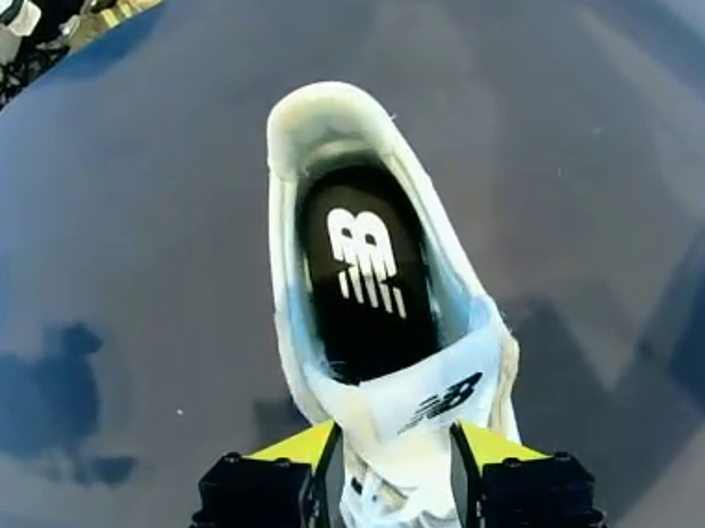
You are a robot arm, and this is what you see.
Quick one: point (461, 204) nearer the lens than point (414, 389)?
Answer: no
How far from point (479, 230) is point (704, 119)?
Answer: 25.1 cm
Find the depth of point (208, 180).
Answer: 26.5 cm
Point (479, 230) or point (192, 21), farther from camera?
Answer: point (192, 21)
